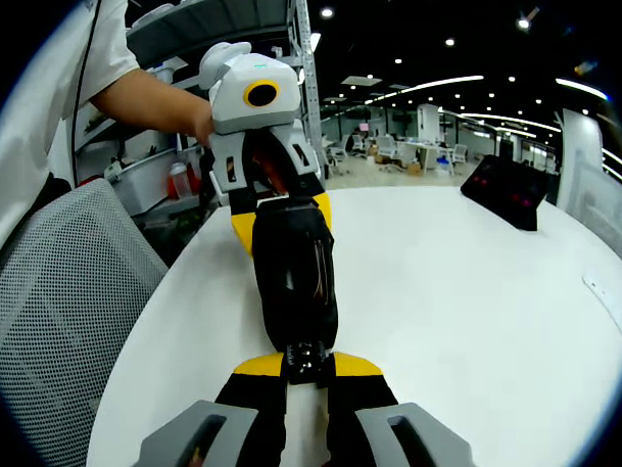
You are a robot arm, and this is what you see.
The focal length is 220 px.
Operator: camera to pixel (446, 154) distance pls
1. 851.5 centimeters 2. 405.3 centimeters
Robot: 2
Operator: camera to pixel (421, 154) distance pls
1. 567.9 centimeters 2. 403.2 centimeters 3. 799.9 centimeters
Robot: 2
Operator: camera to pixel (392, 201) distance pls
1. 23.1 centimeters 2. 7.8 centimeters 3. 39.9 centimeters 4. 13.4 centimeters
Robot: 3
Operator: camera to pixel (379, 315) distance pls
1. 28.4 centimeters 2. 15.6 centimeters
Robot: 2
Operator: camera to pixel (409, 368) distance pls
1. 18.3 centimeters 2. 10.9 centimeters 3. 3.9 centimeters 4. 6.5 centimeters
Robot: 2
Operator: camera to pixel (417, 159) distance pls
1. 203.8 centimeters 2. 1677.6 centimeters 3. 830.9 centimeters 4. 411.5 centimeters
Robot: 4
